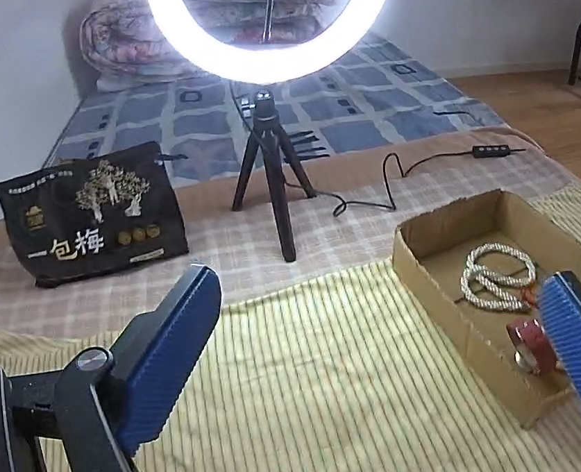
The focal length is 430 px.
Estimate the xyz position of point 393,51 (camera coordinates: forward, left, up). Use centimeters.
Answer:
(124.3, -32.0, 58.5)

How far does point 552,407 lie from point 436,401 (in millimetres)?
105

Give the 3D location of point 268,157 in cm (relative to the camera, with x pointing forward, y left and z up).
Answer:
(51.0, 2.7, 9.3)

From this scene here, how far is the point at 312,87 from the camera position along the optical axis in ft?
3.384

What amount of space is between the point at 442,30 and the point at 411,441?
183.8 centimetres

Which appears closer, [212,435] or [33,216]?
[212,435]

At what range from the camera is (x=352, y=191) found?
632 millimetres

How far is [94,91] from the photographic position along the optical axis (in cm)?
112.9

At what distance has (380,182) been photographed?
2.094ft

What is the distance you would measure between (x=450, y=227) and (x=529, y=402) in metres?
0.250

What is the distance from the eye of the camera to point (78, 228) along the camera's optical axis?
19.54 inches

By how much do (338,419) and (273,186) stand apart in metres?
0.284

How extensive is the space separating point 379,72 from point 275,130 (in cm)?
72.2

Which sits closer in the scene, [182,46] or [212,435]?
[212,435]

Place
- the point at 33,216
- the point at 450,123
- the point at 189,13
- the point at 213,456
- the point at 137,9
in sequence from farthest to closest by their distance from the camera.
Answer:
the point at 137,9
the point at 450,123
the point at 33,216
the point at 189,13
the point at 213,456

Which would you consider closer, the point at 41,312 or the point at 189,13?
the point at 189,13

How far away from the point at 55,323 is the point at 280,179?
34.3 cm

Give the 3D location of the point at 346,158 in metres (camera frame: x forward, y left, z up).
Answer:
(0.705, -0.094, 0.130)

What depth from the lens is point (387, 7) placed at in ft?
5.191

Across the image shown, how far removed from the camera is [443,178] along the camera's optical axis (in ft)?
2.077

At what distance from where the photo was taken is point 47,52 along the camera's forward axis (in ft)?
2.875

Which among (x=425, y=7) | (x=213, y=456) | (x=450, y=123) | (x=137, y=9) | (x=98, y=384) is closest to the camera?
(x=98, y=384)

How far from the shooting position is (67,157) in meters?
0.854
